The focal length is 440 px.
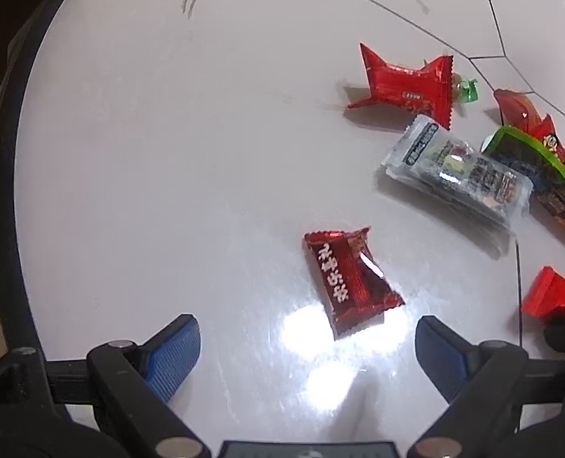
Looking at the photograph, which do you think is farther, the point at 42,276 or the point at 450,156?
the point at 450,156

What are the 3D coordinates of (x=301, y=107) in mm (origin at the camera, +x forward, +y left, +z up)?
(274, -12, 77)

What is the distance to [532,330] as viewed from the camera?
0.697 ft

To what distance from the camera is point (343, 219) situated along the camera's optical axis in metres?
0.236

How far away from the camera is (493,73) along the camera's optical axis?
0.315 m

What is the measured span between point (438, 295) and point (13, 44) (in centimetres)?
37.3

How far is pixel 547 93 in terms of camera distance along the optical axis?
0.314m

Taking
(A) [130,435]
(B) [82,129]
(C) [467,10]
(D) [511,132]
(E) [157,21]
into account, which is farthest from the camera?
(C) [467,10]

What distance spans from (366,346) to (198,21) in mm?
262

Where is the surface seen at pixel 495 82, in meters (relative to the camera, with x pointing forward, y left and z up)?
(0.311, -0.168, 0.116)

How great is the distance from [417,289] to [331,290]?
0.049 metres

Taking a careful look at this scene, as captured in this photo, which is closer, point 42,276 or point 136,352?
point 136,352

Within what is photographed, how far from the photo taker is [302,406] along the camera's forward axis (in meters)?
0.189

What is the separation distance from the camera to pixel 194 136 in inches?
10.02

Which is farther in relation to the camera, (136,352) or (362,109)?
(362,109)

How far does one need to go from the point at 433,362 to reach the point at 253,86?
21.4 centimetres

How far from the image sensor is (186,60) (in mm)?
286

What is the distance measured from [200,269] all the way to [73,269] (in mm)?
67

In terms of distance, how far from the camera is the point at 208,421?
0.182m

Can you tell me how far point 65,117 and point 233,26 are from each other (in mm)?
142

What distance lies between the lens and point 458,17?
1.155 feet

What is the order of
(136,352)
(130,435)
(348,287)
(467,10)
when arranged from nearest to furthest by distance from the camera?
(130,435) → (136,352) → (348,287) → (467,10)

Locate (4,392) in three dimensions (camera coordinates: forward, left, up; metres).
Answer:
(0.078, 0.061, -0.036)
